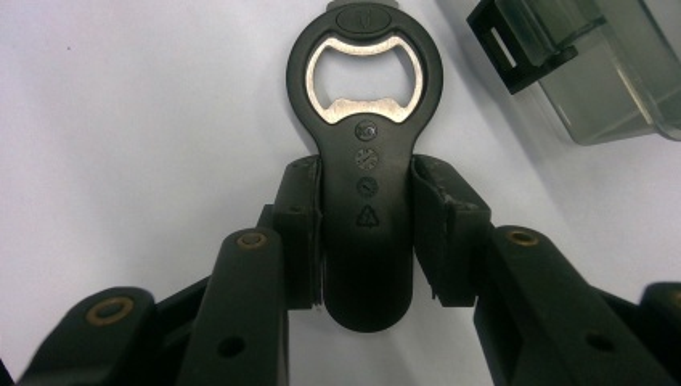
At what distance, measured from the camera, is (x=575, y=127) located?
0.334 feet

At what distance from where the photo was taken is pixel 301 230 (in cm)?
7.4

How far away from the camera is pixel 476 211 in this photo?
72mm

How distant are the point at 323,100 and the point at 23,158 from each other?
98mm

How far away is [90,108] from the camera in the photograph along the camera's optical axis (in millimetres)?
111

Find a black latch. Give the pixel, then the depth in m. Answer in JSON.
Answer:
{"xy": [514, 49], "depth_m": 0.094}

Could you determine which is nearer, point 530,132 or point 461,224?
point 461,224

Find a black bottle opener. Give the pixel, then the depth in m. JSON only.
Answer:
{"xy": [367, 242], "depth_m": 0.087}

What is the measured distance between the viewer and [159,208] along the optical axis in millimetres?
110

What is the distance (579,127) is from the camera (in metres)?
0.100

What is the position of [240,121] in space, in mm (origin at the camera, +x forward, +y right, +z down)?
(110, -31, -22)

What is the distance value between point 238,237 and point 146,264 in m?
0.056

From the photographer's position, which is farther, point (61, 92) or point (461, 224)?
point (61, 92)

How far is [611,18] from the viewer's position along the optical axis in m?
0.072

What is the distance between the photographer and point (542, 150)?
0.355ft

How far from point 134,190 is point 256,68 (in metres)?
0.055

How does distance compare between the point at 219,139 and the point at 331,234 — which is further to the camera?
the point at 219,139

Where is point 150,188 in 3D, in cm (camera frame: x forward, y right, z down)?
(11.0, -6.0, -0.1)

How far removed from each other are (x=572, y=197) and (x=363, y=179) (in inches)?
2.72
